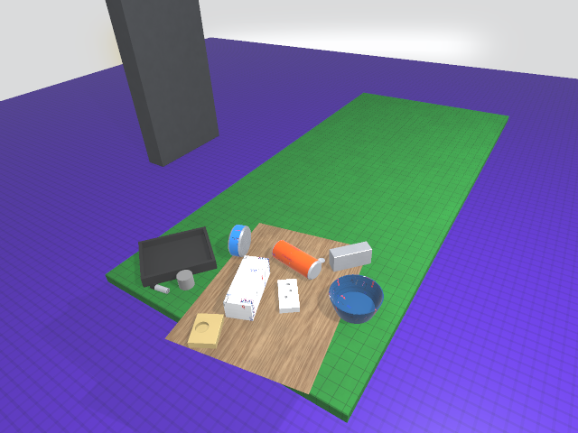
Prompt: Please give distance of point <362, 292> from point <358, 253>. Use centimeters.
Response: 10.7 centimetres

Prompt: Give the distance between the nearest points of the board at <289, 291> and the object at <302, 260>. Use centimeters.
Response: 1.9 centimetres

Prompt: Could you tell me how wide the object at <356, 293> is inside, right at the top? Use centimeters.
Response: 11.7 centimetres

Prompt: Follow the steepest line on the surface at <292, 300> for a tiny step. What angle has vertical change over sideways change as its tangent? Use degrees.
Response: 1 deg

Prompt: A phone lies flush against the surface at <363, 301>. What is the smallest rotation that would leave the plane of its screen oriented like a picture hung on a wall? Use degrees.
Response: 90 deg

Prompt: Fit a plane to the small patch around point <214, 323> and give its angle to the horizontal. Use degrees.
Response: 0 deg

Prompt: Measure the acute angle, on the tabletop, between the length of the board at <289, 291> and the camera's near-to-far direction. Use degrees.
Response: 2 deg

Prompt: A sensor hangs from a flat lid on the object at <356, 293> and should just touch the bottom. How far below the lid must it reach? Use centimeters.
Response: 4.2 centimetres

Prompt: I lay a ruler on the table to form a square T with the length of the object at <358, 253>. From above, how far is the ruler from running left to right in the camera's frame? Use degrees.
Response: 76 deg

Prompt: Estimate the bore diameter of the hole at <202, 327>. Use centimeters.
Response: 3.0 centimetres

